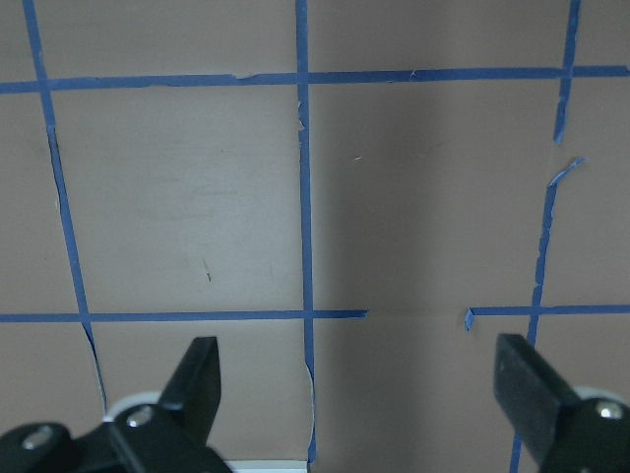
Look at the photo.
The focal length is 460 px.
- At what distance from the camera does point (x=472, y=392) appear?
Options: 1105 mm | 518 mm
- 518 mm
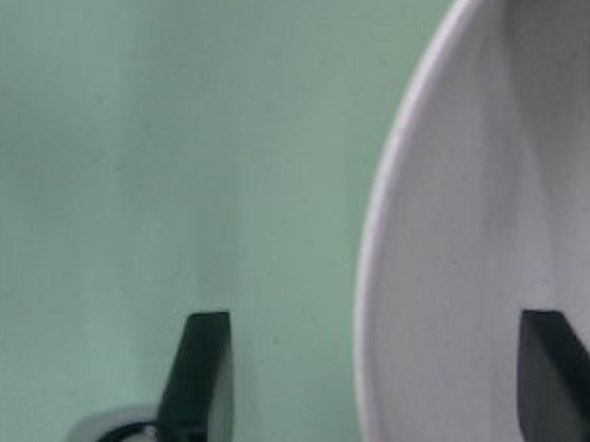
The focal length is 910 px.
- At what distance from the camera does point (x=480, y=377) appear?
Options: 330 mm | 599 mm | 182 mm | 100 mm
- 182 mm
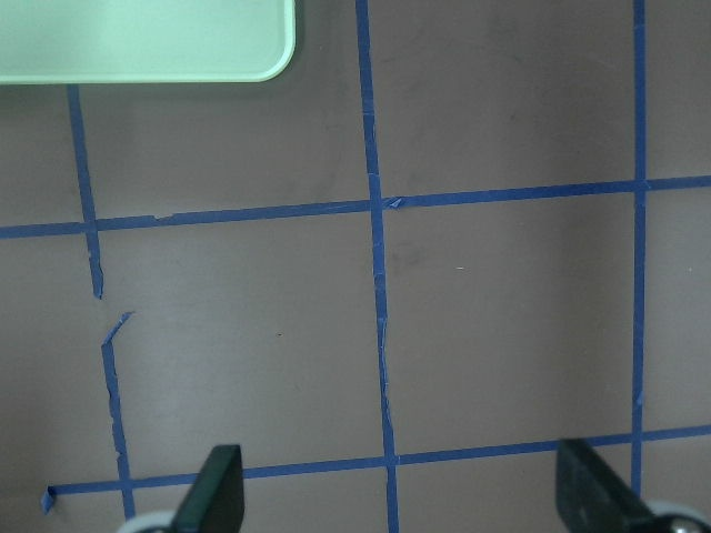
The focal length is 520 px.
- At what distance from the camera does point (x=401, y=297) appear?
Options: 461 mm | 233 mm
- 461 mm
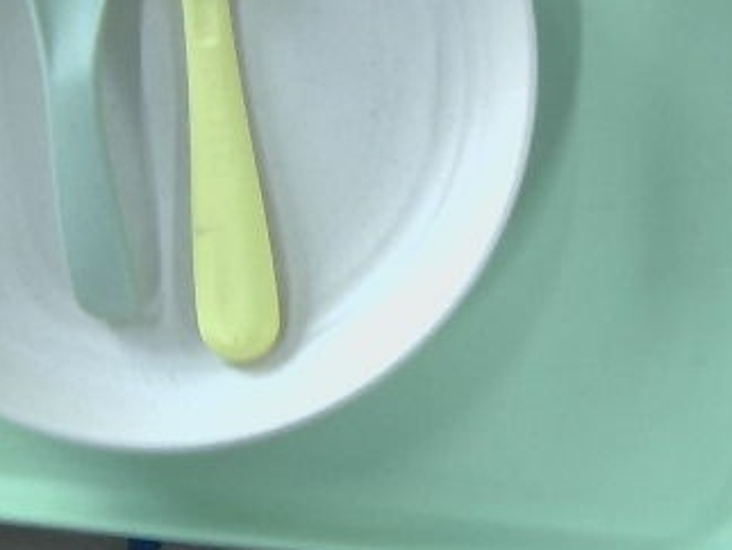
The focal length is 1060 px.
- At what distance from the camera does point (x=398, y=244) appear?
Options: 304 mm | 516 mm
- 304 mm
